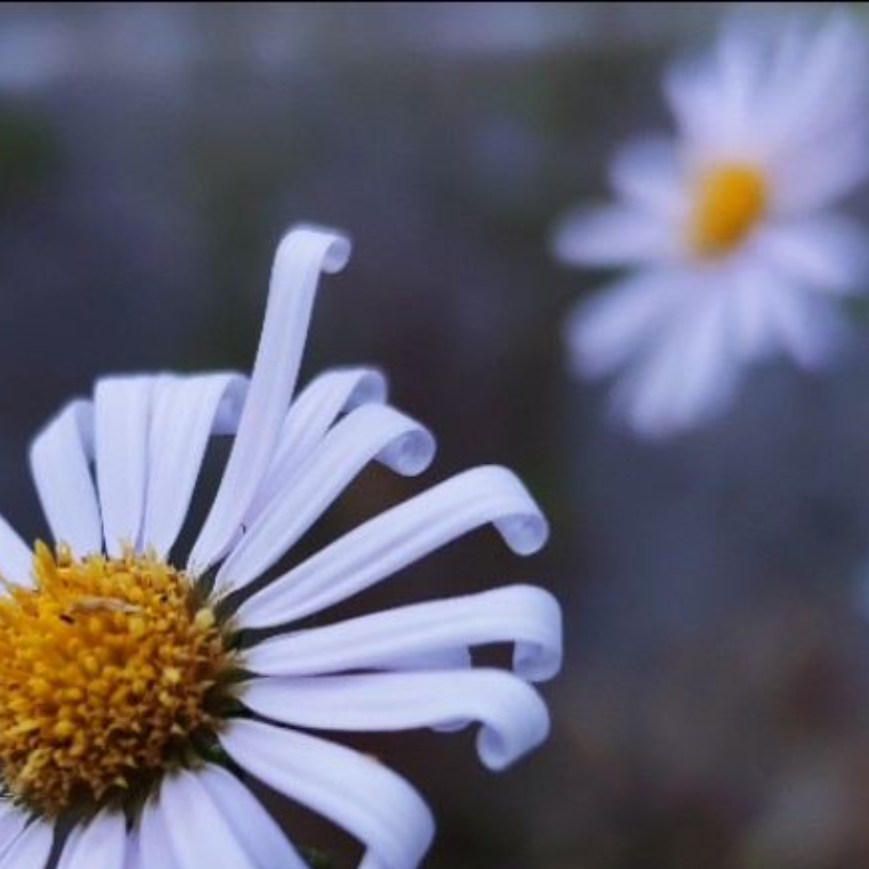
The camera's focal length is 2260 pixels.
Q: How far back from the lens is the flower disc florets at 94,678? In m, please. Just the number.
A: 0.103
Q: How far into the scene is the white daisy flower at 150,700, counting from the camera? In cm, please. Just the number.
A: 10.1
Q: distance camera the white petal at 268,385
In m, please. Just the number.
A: 0.099
